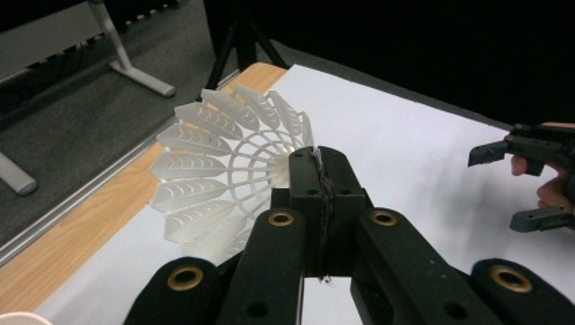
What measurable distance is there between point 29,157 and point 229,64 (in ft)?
3.655

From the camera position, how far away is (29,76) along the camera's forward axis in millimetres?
1674

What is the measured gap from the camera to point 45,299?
331 mm

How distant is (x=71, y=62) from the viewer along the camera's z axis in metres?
1.780

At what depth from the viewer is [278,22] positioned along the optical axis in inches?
59.03

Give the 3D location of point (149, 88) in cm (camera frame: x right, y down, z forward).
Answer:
(-75.4, -41.0, 161.6)

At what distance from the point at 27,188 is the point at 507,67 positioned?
6.400ft

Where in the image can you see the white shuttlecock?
[225,180]

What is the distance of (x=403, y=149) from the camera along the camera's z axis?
46.1cm

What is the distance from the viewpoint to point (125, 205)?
0.417 metres

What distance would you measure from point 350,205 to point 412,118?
1.571 ft

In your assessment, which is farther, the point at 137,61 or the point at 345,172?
the point at 137,61

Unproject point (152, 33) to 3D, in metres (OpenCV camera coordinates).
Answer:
(-0.932, -0.904, 2.034)

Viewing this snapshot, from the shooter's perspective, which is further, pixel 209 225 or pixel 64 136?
pixel 64 136

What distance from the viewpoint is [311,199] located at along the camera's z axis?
0.268 feet

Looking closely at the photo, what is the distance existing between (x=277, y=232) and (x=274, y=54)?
1569 mm

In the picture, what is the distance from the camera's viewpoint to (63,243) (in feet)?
1.244

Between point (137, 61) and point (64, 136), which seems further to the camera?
point (137, 61)
